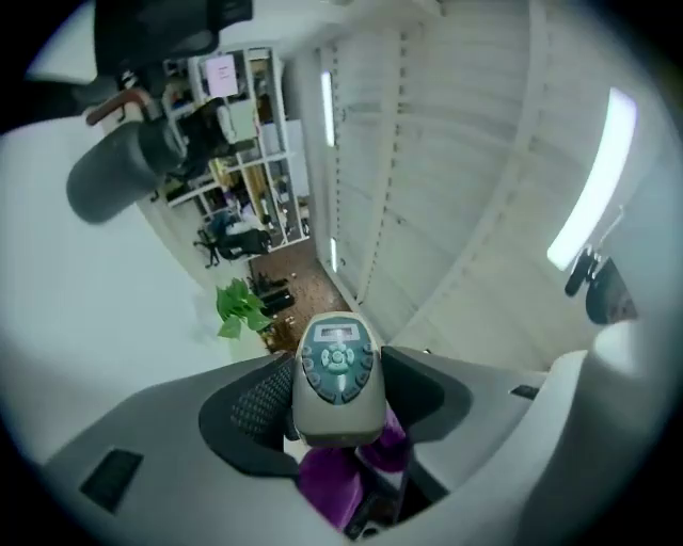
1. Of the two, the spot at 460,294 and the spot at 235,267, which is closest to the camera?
the spot at 460,294
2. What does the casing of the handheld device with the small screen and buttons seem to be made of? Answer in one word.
Plastic
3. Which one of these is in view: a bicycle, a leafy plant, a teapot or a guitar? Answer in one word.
Plant
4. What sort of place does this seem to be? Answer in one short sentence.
It seems to be an indoor workspace with white walls, bright strip lights and cluttered shelves.
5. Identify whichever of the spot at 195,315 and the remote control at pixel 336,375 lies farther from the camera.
the spot at 195,315
